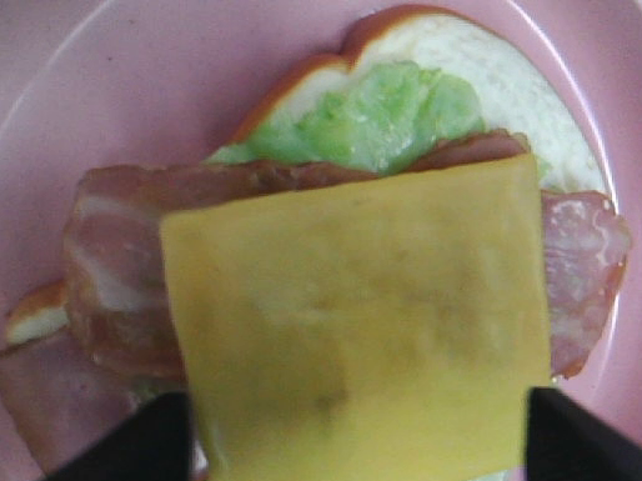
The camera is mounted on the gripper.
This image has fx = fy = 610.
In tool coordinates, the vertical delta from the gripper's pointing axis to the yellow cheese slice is 1.0 cm up.
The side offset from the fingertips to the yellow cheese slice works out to 0.1 cm to the right.
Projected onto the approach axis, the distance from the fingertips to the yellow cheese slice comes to 1.1 cm.
